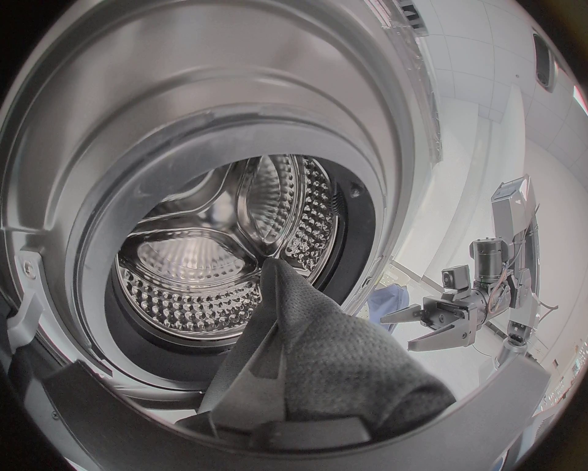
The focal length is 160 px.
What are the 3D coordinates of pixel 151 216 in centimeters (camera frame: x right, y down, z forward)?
(-29.8, -3.8, 26.5)

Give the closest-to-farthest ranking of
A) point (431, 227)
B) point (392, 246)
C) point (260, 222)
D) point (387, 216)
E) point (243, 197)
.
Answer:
point (387, 216) < point (392, 246) < point (243, 197) < point (260, 222) < point (431, 227)

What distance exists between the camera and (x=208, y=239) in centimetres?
36.4

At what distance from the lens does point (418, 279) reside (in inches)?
72.74

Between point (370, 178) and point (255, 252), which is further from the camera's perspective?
point (255, 252)

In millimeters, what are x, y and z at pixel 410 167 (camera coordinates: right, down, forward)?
(155, -89, 171)

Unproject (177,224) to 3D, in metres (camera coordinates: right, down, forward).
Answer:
(-0.258, -0.022, 0.305)

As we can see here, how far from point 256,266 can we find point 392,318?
15.58 inches

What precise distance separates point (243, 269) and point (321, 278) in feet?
0.886

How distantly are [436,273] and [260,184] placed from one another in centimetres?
256.5

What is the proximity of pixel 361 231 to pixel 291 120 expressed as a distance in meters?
0.169

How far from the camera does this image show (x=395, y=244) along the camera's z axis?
0.909 feet

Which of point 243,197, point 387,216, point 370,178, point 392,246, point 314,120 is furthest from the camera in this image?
point 243,197

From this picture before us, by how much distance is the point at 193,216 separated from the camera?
0.315 m

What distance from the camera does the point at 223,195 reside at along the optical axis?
12.93 inches

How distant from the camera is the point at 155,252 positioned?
29.8 cm

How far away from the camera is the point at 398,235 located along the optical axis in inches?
10.46

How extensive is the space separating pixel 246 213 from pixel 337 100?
347mm

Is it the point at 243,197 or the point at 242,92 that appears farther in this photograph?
the point at 243,197

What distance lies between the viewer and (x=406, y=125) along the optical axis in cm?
12.3

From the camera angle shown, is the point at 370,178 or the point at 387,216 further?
the point at 387,216

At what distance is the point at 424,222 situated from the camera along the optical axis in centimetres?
177.7

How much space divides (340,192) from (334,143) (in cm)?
9.9
